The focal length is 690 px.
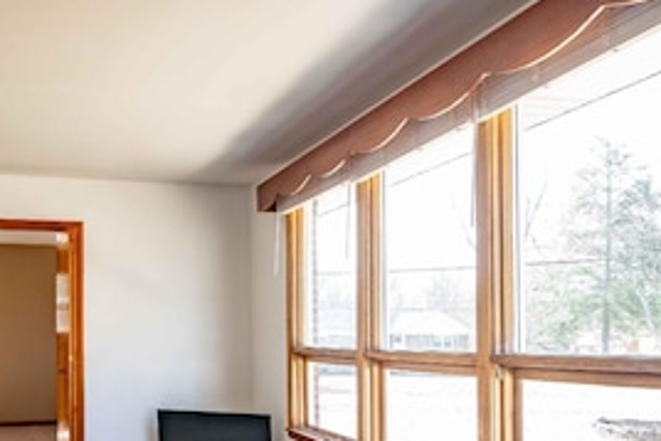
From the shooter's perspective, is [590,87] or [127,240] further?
[127,240]

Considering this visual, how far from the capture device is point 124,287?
16.7 ft

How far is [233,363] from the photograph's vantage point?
5354 millimetres

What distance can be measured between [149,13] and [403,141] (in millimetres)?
1357

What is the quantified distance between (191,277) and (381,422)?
84.9 inches

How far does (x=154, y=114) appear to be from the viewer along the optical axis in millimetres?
3715

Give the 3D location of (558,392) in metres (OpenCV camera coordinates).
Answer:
(0.81, 0.65, 2.70)

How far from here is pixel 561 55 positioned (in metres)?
2.58

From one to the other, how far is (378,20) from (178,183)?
2.91m

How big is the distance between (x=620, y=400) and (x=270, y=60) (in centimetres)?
189

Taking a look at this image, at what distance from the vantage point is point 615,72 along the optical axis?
2.61 meters

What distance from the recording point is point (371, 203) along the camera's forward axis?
4015 mm

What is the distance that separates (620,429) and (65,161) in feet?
11.9

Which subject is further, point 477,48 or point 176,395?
point 176,395

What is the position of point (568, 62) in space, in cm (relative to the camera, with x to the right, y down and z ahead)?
(73, -48, 255)

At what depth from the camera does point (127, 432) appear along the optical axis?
16.1ft

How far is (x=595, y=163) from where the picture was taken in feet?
8.70

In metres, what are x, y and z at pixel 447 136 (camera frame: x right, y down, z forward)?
(0.47, -0.34, 3.27)

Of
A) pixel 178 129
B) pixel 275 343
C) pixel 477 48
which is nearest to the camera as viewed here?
pixel 477 48

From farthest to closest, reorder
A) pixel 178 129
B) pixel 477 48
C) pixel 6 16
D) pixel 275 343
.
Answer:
pixel 275 343, pixel 178 129, pixel 477 48, pixel 6 16

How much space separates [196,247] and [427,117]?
268 centimetres

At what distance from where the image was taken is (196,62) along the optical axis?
10.1 ft
